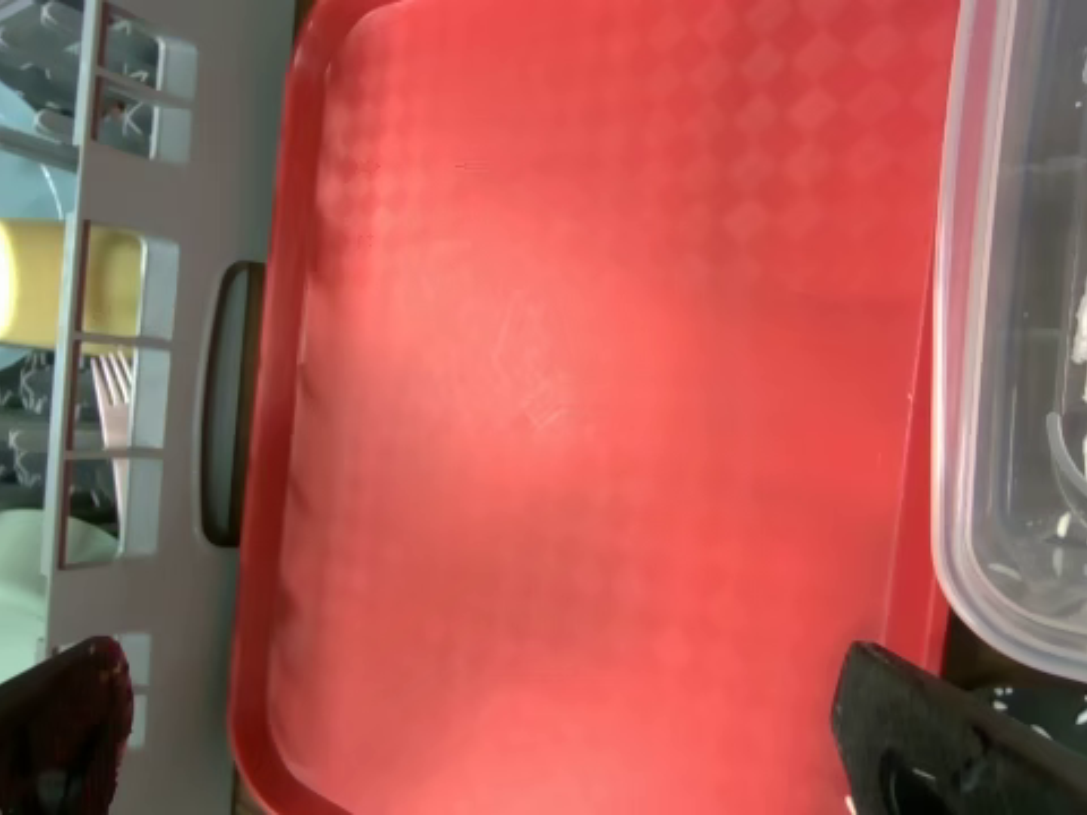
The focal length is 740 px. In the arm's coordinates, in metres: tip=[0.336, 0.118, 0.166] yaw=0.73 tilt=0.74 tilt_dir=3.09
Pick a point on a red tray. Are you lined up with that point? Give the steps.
Red tray: pixel (587, 535)
Spot straight below the gripper: (772, 541)
Error right in the image ≈ -0.068 m
Error up in the image ≈ -0.002 m
Image right, in the arm's axes = (cos(yaw), sin(yaw)) = (cos(0.73), sin(0.73)) = (0.745, 0.667)
Image up, in the arm's axes = (-sin(yaw), cos(yaw)) = (-0.667, 0.745)
Move = error right * image right + error up * image up = -0.068 * (0.745, 0.667) + (-0.002) * (-0.667, 0.745) = (-0.049, -0.047) m
Target = tip + move = (0.336, 0.118) + (-0.049, -0.047) = (0.287, 0.071) m
Distance to move = sqrt((-0.049)^2 + (-0.047)^2) = 0.068 m
Lined up (within 0.02 m)? 0.068 >= 0.02, so no
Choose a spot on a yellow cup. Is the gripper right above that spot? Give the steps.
Yellow cup: pixel (14, 245)
Spot straight below the gripper: (772, 541)
Error right in the image ≈ -0.296 m
Error up in the image ≈ 0.119 m
Image right, in the arm's axes = (cos(yaw), sin(yaw)) = (cos(0.73), sin(0.73)) = (0.745, 0.667)
Image up, in the arm's axes = (-sin(yaw), cos(yaw)) = (-0.667, 0.745)
Move = error right * image right + error up * image up = -0.296 * (0.745, 0.667) + 0.119 * (-0.667, 0.745) = (-0.300, -0.109) m
Target = tip + move = (0.336, 0.118) + (-0.300, -0.109) = (0.036, 0.009) m
Distance to move = sqrt((-0.300)^2 + (-0.109)^2) = 0.319 m
Lined up (within 0.02 m)? 0.319 >= 0.02, so no
